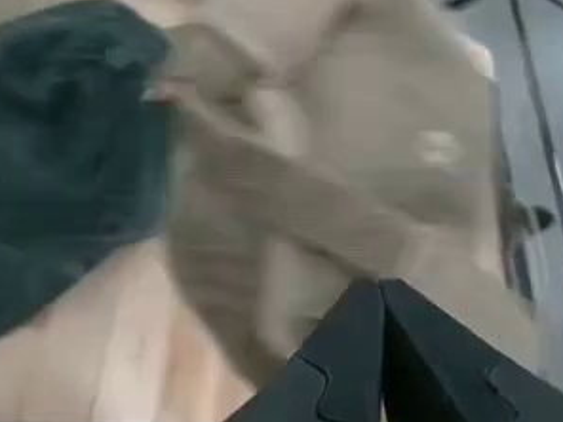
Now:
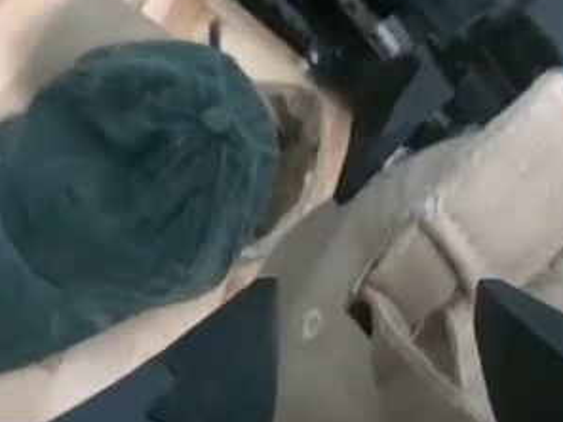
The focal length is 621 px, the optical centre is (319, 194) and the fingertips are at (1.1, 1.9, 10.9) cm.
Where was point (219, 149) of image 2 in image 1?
[125, 83]
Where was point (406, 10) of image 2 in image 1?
out of view
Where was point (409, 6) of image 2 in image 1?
out of view
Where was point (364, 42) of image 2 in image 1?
out of view
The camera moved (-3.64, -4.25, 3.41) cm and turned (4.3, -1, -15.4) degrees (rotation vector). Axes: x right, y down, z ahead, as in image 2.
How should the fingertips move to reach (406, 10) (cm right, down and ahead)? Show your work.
Match in image 1: out of view, so can't triangulate
Estimated depth ≈ 29.4 cm
Right of the camera = (x - centre x) · depth / focal length = (406 - 319) · 29.4 / 621 = 4.1 cm
Down from the camera = (y - centre y) · depth / focal length = (10 - 194) · 29.4 / 621 = -8.7 cm
Offset = (right, down, depth) - fingertips = (4.1, -8.7, 29.4) - (1.1, 1.9, 10.9) = (3.0, -10.6, 18.5) cm
Between the fingers? no
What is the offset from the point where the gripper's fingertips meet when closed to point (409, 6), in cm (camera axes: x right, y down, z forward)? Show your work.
Match in image 1: out of view, so can't triangulate
Estimated depth ≈ 29.3 cm
Right of the camera = (x - centre x) · depth / focal length = (409 - 319) · 29.3 / 621 = 4.2 cm
Down from the camera = (y - centre y) · depth / focal length = (6 - 194) · 29.3 / 621 = -8.9 cm
Offset = (right, down, depth) - fingertips = (4.2, -8.9, 29.3) - (1.1, 1.9, 10.9) = (3.1, -10.8, 18.4) cm
Between the fingers? no
